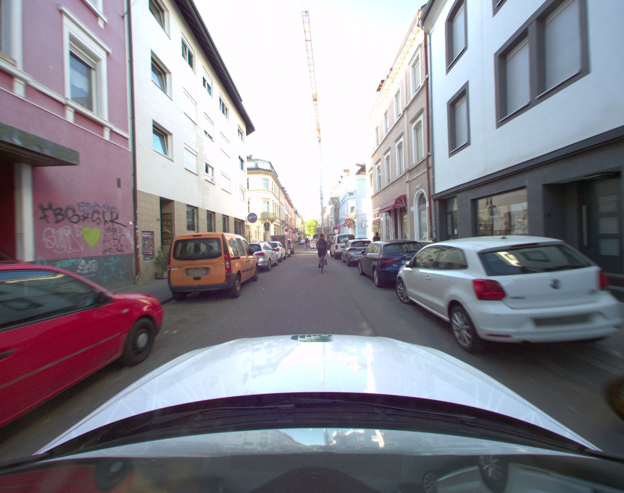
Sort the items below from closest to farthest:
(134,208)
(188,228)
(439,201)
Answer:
(134,208), (439,201), (188,228)

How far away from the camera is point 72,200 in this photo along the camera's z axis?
6.42m

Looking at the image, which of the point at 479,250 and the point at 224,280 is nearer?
the point at 479,250

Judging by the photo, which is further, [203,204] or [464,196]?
[203,204]

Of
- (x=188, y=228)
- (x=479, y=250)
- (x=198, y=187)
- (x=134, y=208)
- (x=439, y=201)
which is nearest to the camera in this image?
(x=479, y=250)

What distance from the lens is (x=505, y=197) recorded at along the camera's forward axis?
7757 millimetres

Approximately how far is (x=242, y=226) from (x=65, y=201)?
17.2 meters

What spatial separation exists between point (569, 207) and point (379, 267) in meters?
4.67

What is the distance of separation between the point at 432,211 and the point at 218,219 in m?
12.9

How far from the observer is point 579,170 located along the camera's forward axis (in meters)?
5.33

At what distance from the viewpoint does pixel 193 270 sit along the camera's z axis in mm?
6412

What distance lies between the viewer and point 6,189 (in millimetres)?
5319

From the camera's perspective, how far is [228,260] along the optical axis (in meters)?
6.50

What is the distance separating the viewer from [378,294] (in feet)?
22.9

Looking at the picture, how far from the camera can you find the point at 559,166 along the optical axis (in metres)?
5.69

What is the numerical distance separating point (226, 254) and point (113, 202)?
14.5 feet

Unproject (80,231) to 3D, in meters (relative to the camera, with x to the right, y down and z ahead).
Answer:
(-6.18, -0.38, 6.62)

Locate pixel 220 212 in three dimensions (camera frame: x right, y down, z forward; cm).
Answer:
(-632, -232, 1714)

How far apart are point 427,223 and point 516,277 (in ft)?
32.9

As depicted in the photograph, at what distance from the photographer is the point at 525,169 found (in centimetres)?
652

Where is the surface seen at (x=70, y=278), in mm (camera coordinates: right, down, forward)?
(-2506, 325, 2592)

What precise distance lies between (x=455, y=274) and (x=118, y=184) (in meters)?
9.63

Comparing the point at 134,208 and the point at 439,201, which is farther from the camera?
the point at 439,201
